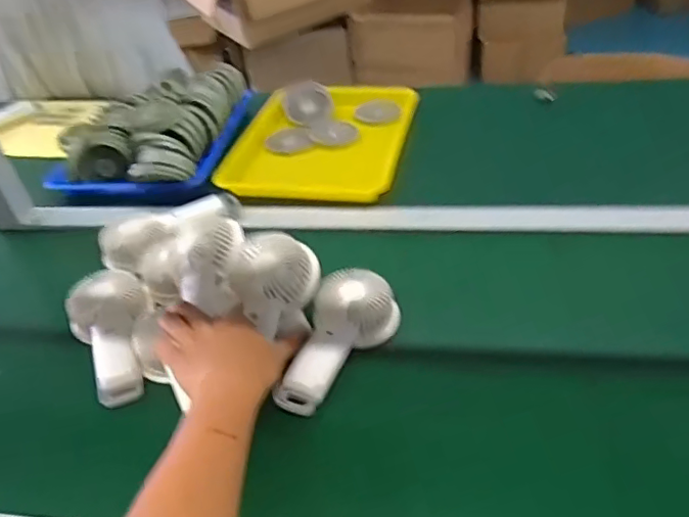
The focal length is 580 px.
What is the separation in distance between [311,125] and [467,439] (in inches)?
22.73

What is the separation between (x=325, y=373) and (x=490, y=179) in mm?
568

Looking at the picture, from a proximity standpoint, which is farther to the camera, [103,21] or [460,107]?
[103,21]

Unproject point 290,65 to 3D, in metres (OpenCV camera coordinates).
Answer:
(-0.207, -0.745, 2.244)

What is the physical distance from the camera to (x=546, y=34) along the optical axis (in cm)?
226.0

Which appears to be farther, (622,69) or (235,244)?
(622,69)

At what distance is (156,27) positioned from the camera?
3.748ft

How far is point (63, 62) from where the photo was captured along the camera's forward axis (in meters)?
1.099

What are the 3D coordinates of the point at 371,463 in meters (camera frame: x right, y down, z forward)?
(0.025, 0.186, 0.528)

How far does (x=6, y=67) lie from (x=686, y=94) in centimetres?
122.9

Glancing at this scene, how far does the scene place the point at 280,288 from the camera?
1.967 feet

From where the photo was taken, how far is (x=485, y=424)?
533mm

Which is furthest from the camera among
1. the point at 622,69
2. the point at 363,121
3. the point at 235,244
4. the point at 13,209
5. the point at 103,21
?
the point at 622,69

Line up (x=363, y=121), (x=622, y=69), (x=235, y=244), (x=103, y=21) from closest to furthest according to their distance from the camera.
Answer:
1. (x=235, y=244)
2. (x=363, y=121)
3. (x=103, y=21)
4. (x=622, y=69)

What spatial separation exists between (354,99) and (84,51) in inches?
20.95

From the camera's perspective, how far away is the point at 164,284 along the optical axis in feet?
2.198

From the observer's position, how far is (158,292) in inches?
26.62

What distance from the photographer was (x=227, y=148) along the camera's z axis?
2.962ft

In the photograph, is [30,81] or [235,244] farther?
[30,81]

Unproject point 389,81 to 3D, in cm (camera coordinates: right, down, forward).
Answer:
(17.8, -69.3, 226.8)

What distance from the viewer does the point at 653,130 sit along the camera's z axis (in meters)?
0.891

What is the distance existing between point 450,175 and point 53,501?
2.410 feet

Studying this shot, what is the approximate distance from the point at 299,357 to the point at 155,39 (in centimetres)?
85.0
